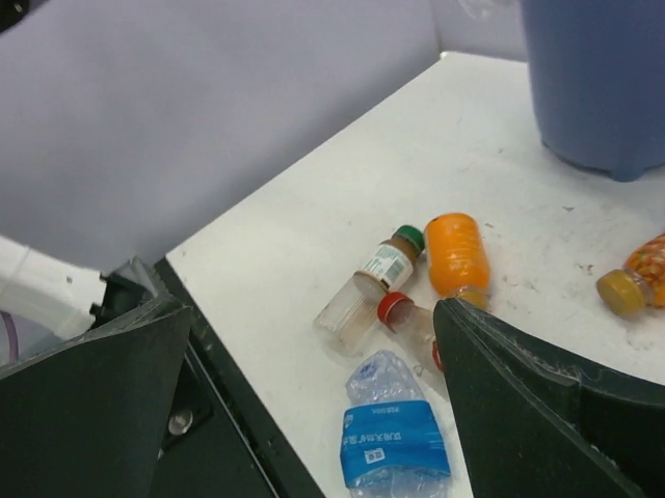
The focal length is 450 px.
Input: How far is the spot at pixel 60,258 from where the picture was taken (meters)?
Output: Approx. 0.707 meters
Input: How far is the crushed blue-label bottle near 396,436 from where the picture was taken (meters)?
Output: Approx. 0.389 meters
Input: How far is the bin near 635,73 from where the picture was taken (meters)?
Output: Approx. 0.445 meters
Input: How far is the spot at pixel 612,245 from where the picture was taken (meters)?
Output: Approx. 0.489 meters
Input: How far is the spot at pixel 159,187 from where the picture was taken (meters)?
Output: Approx. 0.748 meters
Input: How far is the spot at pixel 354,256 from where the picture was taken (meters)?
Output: Approx. 0.607 meters
